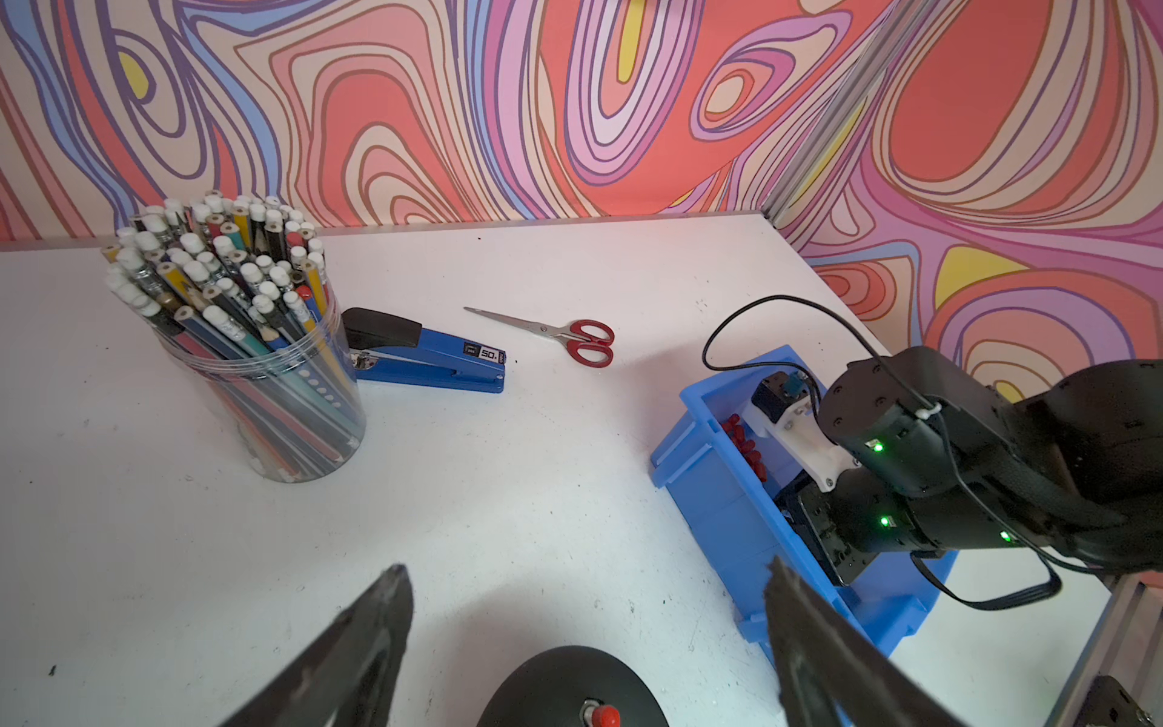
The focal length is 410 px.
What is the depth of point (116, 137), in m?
0.361
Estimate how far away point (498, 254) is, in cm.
53.9
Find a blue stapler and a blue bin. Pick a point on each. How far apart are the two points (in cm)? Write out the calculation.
Blue stapler: pixel (401, 352), depth ≈ 36.6 cm
Blue bin: pixel (741, 528), depth ≈ 33.5 cm
Offset across the image ≈ 32.3 cm
Depth offset = 36.6 - 33.5 = 3.1 cm
Distance = √(offset across the image² + depth offset²) = √(32.3² + 3.1²) = 32.4 cm
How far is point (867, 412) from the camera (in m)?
0.251
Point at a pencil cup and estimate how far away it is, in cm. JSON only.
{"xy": [284, 397], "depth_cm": 24.7}
